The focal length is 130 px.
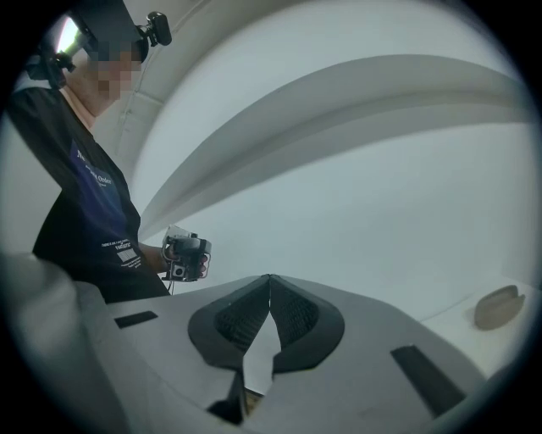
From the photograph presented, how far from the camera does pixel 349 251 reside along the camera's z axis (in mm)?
343

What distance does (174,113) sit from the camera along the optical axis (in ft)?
2.330

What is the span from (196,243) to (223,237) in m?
0.301

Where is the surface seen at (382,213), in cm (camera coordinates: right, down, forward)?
(33.4, -0.4, 31.0)

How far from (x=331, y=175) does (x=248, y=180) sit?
1.042ft

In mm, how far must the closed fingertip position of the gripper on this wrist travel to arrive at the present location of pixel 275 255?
345

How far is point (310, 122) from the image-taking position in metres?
0.396

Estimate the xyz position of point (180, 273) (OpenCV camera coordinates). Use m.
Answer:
(-0.239, 0.157, 0.279)

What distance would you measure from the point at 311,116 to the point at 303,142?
9.8 cm

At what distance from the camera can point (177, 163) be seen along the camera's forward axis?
0.505 m

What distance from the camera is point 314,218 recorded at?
1.302 ft

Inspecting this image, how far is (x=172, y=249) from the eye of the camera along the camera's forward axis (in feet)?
0.885

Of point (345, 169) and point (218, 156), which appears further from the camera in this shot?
point (218, 156)

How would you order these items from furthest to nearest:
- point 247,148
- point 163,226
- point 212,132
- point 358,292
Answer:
point 163,226, point 247,148, point 212,132, point 358,292

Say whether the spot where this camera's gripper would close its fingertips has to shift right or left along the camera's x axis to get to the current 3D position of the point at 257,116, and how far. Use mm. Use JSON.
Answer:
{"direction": "left", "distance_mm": 34}

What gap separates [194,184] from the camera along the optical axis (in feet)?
2.139

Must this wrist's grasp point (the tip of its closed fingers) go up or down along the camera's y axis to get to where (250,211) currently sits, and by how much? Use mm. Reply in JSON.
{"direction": "up", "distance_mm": 65}

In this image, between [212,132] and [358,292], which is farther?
[212,132]

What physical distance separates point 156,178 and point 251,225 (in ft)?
2.505

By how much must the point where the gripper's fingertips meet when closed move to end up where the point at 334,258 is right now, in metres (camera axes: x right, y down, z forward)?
(0.203, 0.085, 0.252)

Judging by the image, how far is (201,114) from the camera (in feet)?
1.485

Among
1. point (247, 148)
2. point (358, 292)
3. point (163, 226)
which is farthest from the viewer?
point (163, 226)

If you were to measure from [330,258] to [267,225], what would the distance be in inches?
9.48

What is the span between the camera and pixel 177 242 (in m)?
0.267

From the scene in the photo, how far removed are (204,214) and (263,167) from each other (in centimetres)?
39.3

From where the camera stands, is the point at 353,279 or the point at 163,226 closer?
the point at 353,279

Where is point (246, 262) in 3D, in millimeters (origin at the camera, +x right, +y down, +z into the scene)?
(-100, 193, 489)
